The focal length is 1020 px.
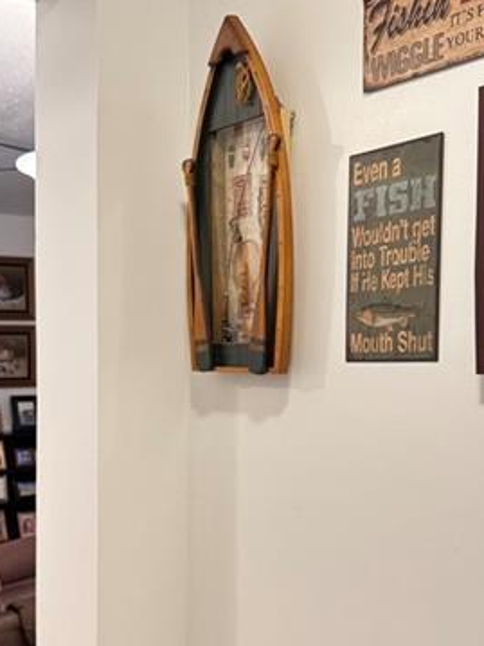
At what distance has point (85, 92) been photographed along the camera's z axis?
2168mm

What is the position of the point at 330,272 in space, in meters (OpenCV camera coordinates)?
(0.15, -0.09, 1.86)

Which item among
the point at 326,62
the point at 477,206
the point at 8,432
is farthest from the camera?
the point at 8,432

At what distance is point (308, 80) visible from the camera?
1930 mm

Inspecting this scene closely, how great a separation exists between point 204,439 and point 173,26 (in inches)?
34.5

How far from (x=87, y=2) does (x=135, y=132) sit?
28 cm

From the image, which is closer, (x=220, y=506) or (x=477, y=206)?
(x=477, y=206)

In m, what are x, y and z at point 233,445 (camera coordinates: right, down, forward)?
(-0.02, 0.25, 2.09)

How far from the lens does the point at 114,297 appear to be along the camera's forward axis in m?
2.12

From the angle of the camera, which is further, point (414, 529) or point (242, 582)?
point (242, 582)

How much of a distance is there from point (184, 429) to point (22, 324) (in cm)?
510

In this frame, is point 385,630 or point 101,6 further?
point 101,6

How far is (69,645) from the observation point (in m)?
2.18

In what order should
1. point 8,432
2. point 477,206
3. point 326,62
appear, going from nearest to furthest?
point 477,206
point 326,62
point 8,432

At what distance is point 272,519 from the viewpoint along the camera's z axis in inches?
77.5

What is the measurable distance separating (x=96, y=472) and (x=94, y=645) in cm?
37

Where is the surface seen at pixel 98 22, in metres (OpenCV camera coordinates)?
(-0.30, -0.60, 2.13)

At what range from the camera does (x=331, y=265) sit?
1.86m

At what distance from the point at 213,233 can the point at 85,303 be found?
305mm

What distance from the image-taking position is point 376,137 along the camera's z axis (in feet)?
5.85

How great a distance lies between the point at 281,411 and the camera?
6.42 ft

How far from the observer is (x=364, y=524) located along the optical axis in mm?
1760

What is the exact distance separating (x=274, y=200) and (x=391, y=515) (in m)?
0.61
